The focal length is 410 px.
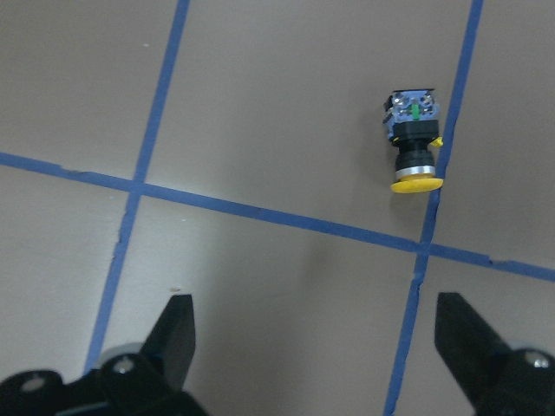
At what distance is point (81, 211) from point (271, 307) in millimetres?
172

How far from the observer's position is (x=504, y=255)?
33.3 centimetres

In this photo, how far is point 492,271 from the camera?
33.2 centimetres

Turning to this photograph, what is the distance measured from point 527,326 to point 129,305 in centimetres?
32.3

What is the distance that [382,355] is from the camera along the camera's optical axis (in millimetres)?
326

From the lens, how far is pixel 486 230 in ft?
1.095

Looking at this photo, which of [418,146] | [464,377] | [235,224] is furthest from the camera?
[235,224]

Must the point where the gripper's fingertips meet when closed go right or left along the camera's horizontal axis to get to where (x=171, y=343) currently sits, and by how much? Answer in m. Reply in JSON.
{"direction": "left", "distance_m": 0.044}

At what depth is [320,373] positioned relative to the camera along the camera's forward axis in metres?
0.324

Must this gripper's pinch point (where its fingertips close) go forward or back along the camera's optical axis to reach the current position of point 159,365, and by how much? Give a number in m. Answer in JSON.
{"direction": "back", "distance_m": 0.049}

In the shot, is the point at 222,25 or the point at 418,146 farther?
the point at 222,25

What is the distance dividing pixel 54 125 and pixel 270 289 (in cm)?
22.1

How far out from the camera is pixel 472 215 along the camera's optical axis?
1.097 ft

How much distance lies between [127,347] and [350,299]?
7.15 inches

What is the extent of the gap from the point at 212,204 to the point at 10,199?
0.534 feet

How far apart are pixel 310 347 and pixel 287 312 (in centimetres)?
3.3

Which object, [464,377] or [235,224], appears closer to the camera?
[464,377]

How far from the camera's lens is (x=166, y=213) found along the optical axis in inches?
12.93

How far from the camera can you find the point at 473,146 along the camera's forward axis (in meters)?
0.338

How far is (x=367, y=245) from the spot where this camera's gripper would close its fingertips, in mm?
181

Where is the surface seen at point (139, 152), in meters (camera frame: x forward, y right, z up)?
(0.330, -0.118, 0.044)

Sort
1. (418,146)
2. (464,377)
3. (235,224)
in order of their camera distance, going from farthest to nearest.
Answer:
(235,224) > (418,146) > (464,377)

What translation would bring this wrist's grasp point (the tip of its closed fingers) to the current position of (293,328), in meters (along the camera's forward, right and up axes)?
(0.167, -0.004, -0.059)

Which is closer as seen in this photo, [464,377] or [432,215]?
[464,377]

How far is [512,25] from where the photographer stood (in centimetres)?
34.3

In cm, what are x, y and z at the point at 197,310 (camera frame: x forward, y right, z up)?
(32.5, -7.0, -8.4)

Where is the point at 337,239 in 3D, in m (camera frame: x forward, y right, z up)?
(0.331, 0.043, -0.027)
